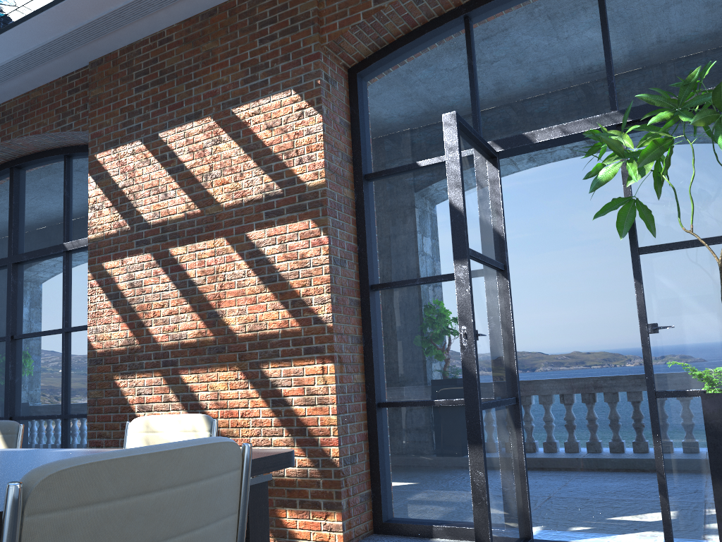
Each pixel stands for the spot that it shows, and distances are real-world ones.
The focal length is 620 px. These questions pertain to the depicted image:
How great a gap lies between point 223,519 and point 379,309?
3.21 metres

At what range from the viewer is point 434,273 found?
4.29 m

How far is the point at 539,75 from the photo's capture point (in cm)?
406

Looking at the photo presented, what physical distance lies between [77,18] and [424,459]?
4.32 meters

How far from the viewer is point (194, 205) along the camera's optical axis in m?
4.80

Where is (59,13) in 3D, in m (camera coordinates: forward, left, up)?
(4.87, 2.35, 2.21)

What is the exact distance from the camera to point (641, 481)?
5632 millimetres

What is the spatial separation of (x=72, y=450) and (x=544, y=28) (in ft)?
12.1

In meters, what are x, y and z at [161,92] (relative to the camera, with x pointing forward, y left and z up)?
(5.11, 1.63, 1.66)

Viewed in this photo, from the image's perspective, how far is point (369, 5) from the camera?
4.22 m

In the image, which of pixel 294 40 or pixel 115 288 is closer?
pixel 294 40

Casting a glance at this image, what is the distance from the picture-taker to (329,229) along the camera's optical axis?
4201 millimetres

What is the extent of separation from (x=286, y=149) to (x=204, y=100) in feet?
3.13

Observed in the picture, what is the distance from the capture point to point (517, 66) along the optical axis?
4.14 meters

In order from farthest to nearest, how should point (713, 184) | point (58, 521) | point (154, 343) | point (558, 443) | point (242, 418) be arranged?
1. point (558, 443)
2. point (154, 343)
3. point (242, 418)
4. point (713, 184)
5. point (58, 521)

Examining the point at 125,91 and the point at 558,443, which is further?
the point at 558,443

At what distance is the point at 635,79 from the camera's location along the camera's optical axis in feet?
12.4

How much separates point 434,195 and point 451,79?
2.71ft

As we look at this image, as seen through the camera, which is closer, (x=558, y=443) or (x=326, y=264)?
(x=326, y=264)

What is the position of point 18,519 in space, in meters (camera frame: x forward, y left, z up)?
(0.92, 0.51, -0.33)

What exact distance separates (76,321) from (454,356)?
3.92 meters

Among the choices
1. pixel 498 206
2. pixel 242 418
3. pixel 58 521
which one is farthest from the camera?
pixel 242 418

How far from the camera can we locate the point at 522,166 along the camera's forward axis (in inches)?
307
